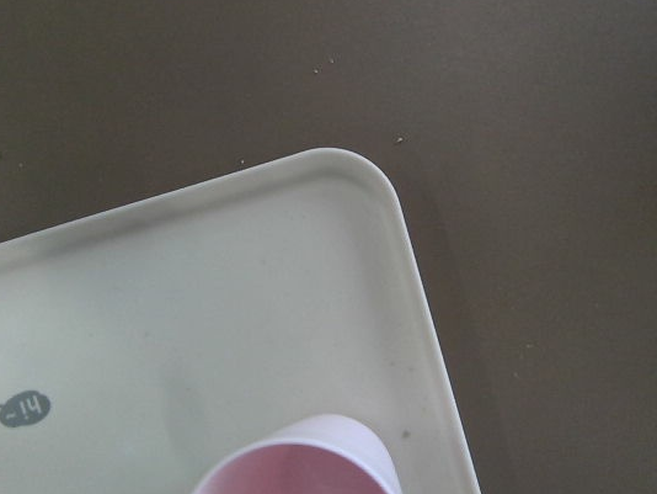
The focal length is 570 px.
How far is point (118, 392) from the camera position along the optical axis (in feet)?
0.91

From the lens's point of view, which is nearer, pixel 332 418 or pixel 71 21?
pixel 332 418

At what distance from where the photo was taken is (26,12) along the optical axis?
0.30 meters

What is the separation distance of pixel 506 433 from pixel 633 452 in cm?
5.3

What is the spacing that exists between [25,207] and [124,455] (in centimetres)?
13.4

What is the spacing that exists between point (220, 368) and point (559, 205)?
0.17 metres

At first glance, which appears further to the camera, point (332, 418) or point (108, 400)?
point (108, 400)

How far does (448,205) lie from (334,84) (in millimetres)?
80

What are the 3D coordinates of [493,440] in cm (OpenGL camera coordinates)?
(7.3, -8.5, -24.9)

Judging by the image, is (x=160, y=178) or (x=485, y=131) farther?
(x=160, y=178)

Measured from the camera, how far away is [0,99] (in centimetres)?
30.1

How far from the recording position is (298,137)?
27.4 centimetres

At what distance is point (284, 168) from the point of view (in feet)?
0.88

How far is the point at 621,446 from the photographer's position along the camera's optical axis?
24.1 cm

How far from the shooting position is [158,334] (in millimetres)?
276

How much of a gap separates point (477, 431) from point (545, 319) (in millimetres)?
58

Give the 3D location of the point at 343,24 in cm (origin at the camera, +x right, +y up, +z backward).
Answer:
(0.7, 10.8, -27.4)

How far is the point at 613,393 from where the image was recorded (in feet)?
0.80

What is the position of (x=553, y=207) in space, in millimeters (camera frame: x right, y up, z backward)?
(101, 18, -252)

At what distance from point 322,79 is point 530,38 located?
99mm

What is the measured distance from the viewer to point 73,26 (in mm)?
297
